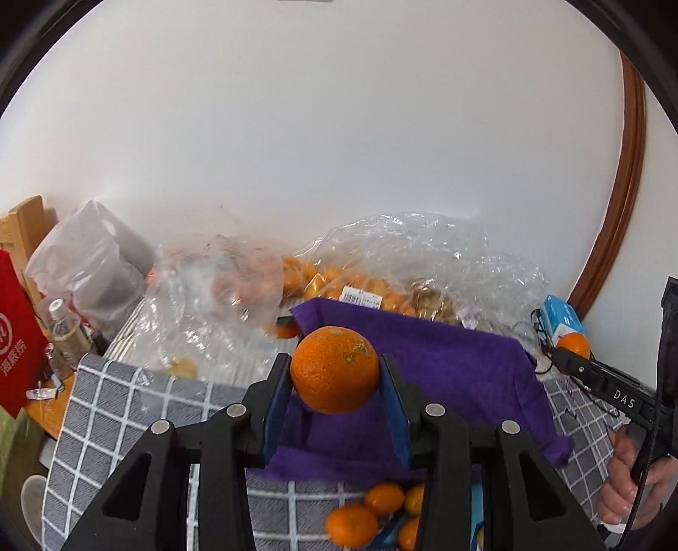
The z-distance from the camera to the purple towel located at [458, 373] is 0.31 m.
Measured point to point, the surface at [188, 214] and the purple towel located at [458, 373] are 0.49 m apart.
The surface at [135, 139] sits 0.30 m from the camera.
The direct distance between the surface at [193, 364] and the surface at [135, 139] works out to 0.41 m.
The front-to-back separation from the surface at [193, 364] back to the surface at [209, 131] is 0.08 m.
